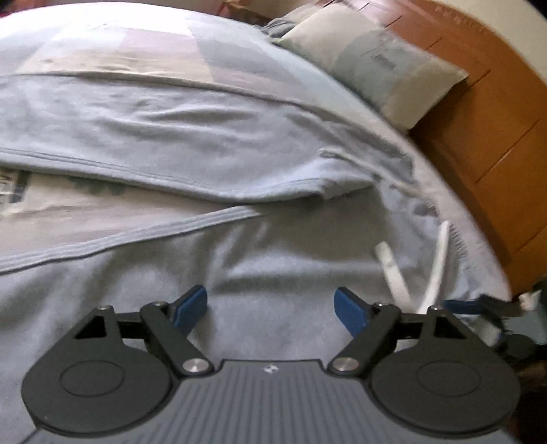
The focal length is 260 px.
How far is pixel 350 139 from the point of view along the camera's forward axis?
0.422 m

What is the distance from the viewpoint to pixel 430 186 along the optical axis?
0.533m

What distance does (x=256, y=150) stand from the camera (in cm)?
27.3

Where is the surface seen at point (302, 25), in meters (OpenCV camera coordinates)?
(0.130, -0.833, 0.781)

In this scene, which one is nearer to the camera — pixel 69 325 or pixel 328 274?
pixel 69 325

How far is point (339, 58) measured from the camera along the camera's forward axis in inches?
28.03

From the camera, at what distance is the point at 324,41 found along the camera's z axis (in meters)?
0.724

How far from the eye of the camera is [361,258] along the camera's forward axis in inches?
9.36

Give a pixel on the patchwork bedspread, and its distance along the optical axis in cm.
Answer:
(136, 44), 33.6 cm

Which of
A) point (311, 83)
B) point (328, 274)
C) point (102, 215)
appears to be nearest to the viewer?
point (102, 215)

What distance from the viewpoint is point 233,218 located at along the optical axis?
19.4 centimetres

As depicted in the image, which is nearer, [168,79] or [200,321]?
[200,321]

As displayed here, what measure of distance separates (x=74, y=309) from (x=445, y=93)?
970 mm

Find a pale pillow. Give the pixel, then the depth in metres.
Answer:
(376,60), 0.642 metres

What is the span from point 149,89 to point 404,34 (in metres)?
1.116

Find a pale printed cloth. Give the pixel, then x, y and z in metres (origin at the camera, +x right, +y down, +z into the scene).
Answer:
(68,205), at (-0.146, -0.018, 0.141)

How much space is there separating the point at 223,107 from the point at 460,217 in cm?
61.5

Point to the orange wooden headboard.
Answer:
(496, 137)

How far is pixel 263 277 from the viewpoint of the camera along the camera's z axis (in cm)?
17.7

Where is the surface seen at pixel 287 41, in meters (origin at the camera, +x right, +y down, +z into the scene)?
(0.069, -0.762, 0.821)

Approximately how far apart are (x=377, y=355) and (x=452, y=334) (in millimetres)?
34
